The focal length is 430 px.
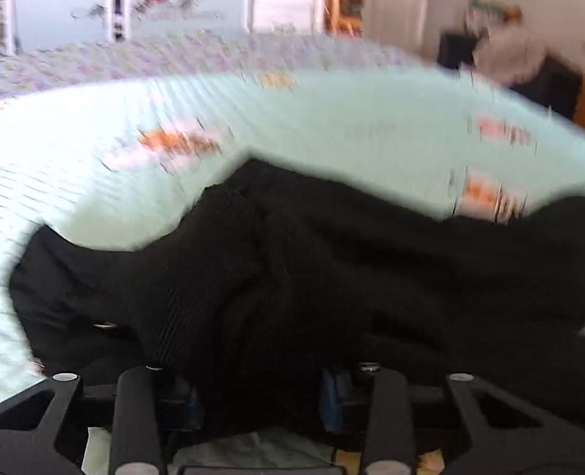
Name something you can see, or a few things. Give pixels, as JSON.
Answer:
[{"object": "crumpled black knit garment", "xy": [326, 281]}]

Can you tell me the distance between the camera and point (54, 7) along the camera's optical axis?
177.2 centimetres

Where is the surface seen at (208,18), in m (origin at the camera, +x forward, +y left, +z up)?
(2.126, 0.451, 1.231)

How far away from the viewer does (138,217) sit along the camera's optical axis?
0.35 m

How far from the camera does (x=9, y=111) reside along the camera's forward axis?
607 mm

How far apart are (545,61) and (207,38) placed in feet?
5.10

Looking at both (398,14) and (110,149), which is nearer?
(110,149)

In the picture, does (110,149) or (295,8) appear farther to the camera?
(295,8)

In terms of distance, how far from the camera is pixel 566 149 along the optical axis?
64.9 cm

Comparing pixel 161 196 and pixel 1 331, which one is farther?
pixel 161 196

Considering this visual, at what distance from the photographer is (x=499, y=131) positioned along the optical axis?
0.67m

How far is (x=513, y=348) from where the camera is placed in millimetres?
207

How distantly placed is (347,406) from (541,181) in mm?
534

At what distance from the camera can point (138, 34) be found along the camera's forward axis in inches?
80.28

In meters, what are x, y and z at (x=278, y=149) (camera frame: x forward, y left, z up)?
(0.497, 0.016, 0.104)

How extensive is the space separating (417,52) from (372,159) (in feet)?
7.79

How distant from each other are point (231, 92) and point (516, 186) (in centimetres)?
48.9

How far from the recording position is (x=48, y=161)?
0.44 meters
